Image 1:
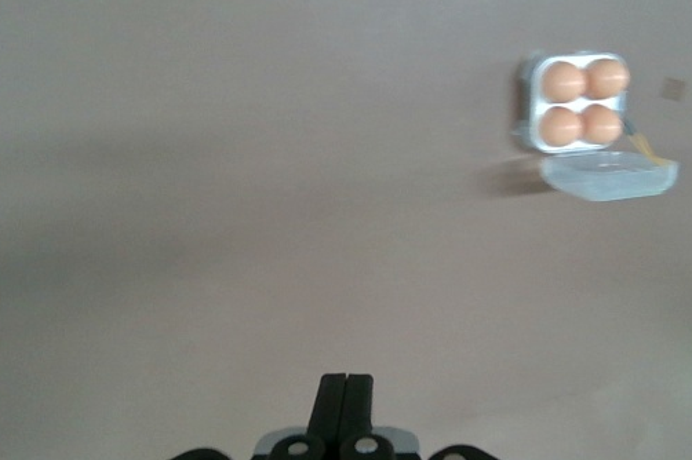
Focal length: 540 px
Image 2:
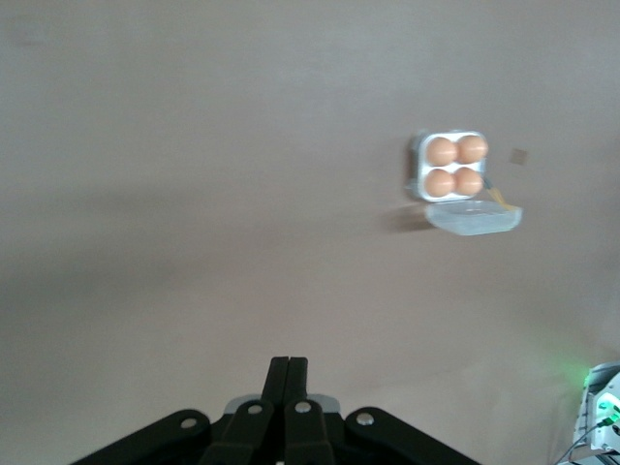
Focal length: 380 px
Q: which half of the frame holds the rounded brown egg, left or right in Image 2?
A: Right
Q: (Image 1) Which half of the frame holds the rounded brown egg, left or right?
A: Right
